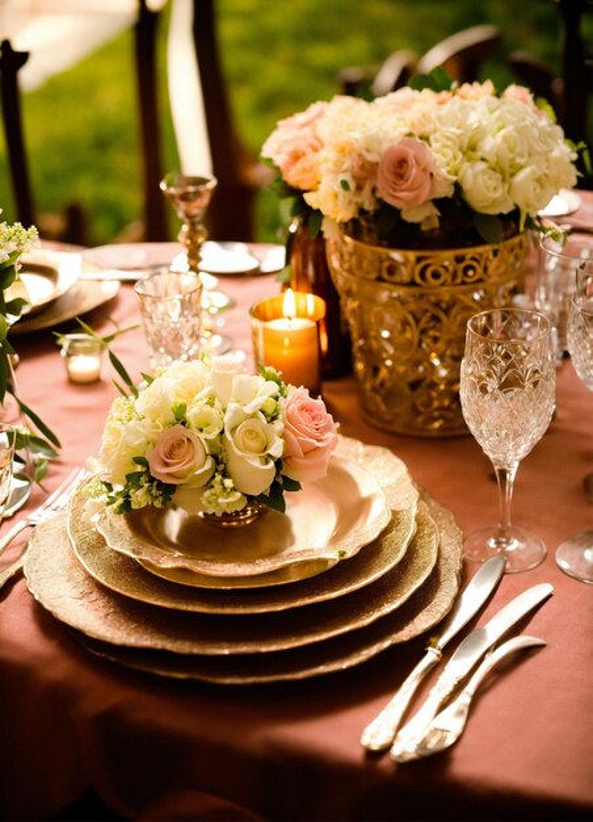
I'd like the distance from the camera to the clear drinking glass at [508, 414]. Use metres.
1.38
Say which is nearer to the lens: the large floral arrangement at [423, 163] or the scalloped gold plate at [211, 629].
scalloped gold plate
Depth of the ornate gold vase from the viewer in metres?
1.56
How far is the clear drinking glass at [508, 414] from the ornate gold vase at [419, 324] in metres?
0.21
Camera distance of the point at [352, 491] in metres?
1.42
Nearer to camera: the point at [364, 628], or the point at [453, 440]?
point at [364, 628]
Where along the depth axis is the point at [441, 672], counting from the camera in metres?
1.27
